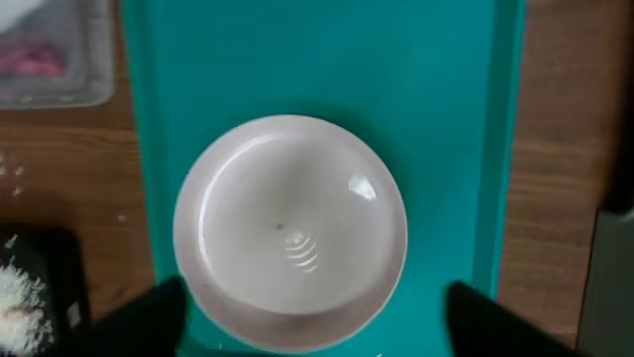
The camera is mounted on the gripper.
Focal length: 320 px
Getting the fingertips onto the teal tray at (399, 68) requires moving 0.064 meters to the right, 0.039 meters up and 0.196 meters forward.
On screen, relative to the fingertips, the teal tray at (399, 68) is higher.
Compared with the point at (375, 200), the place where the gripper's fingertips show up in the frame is lower.
